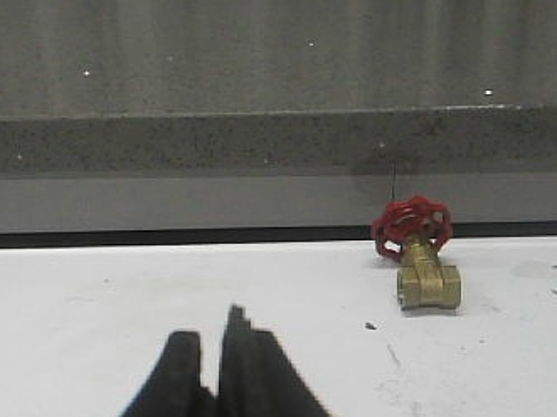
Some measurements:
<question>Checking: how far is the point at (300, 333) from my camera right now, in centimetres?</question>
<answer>Approximately 47.6 cm</answer>
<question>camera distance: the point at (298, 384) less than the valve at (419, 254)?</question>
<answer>Yes</answer>
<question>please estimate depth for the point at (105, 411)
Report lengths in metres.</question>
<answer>Approximately 0.412 m</answer>
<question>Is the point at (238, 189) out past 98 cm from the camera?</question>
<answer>No</answer>
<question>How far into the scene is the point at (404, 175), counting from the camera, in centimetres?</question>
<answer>Approximately 57.1 cm</answer>
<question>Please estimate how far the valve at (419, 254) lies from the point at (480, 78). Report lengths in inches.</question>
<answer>Approximately 6.6 in</answer>
